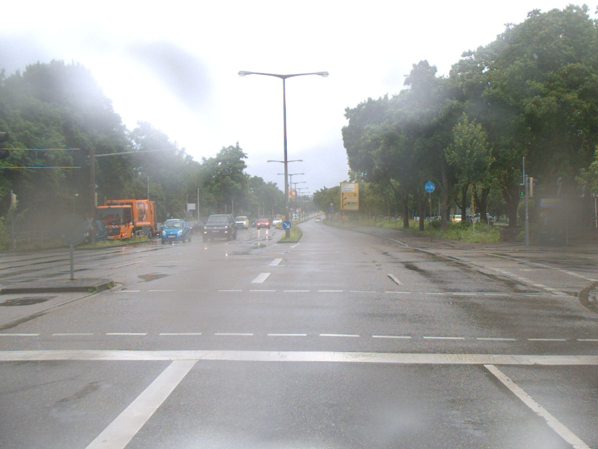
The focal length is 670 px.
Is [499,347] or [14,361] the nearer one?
[14,361]

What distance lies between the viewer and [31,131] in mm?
69598

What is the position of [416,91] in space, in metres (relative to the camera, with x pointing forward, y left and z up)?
(46.31, -8.19, 8.83)

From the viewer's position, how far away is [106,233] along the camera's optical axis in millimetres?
50208

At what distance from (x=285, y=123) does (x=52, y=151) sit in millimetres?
38192

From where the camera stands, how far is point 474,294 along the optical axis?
1366 centimetres

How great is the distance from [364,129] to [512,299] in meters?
48.3

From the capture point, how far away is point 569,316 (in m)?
10.7

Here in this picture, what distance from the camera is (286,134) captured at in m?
42.0

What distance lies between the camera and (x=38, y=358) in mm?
7564

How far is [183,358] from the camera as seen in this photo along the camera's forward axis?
750 centimetres

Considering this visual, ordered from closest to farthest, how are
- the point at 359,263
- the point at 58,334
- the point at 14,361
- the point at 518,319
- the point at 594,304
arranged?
the point at 14,361 → the point at 58,334 → the point at 518,319 → the point at 594,304 → the point at 359,263

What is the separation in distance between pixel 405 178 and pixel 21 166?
38.1 m

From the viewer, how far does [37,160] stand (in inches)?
2794

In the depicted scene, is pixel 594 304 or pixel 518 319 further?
pixel 594 304

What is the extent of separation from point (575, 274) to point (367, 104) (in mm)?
48782

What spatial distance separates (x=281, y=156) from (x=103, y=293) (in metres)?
28.4

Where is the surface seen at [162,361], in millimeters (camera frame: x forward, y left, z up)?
(7364, 1462, -1400)

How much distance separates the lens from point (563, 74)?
4237 centimetres

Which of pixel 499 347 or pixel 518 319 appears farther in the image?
pixel 518 319

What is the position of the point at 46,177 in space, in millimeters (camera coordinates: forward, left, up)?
(73783, 26978, 4800)

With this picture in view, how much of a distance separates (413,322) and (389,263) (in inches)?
461

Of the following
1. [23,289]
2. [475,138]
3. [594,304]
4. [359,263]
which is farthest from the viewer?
[475,138]
